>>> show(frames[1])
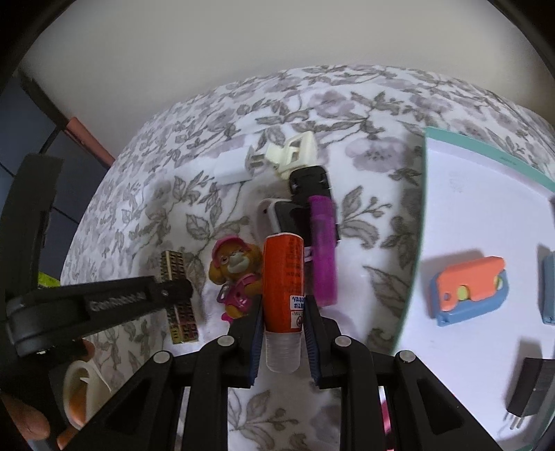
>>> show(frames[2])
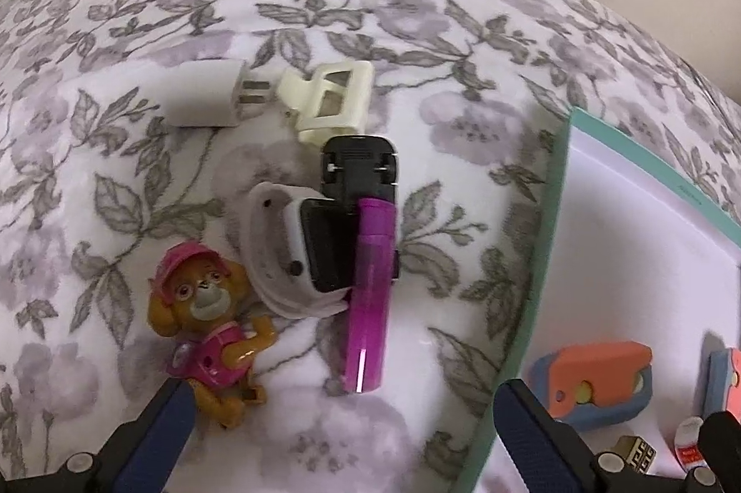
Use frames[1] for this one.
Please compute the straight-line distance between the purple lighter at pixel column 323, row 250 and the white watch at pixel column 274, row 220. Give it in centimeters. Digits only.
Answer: 4.1
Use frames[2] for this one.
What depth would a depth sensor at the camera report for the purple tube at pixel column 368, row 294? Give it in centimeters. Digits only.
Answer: 15.3
